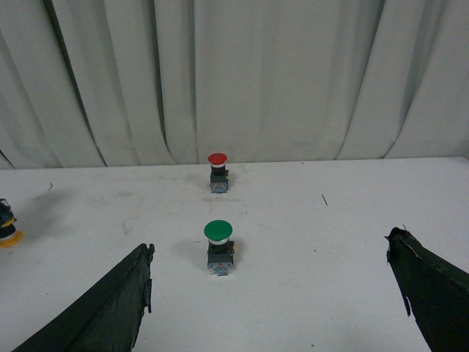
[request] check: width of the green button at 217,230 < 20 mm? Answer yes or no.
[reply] No.
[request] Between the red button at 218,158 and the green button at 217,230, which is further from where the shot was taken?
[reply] The red button.
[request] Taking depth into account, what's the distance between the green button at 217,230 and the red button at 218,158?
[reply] About 220 mm.
